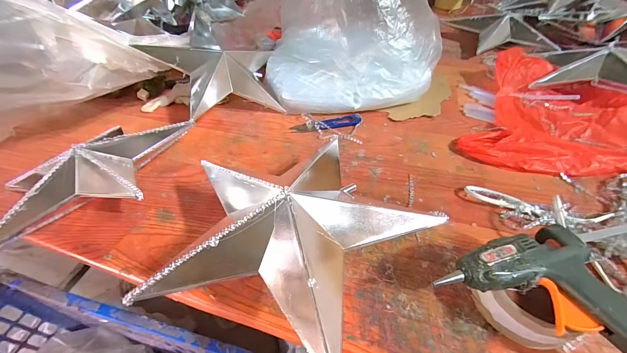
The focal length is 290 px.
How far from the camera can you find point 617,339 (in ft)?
0.656

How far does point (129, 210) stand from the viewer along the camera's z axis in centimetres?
37.6

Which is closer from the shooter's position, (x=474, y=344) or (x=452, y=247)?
(x=474, y=344)

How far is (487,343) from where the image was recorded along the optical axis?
250 millimetres

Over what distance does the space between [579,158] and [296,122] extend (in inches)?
16.41

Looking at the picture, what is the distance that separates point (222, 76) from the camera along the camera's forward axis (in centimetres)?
49.0

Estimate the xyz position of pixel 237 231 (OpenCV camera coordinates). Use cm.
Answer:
(-6.3, 4.5, 23.6)

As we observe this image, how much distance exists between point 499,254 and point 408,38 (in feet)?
1.185

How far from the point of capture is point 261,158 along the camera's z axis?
17.25 inches

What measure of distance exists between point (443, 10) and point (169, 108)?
94.5cm

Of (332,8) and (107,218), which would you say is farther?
(332,8)

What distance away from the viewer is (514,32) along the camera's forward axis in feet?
2.255

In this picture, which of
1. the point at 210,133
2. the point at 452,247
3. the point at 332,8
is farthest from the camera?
the point at 210,133

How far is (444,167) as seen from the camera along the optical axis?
41.2cm

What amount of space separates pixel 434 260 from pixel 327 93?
31.2 cm

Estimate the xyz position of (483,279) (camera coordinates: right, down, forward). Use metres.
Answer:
(0.133, 0.081, 0.224)

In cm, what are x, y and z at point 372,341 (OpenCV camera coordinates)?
(5.2, 14.7, 25.5)

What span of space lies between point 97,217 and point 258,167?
215 mm

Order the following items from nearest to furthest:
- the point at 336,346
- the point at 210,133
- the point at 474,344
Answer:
the point at 336,346 → the point at 474,344 → the point at 210,133

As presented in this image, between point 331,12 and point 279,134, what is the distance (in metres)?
0.208

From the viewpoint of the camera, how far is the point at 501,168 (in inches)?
15.88

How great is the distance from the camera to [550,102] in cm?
50.4
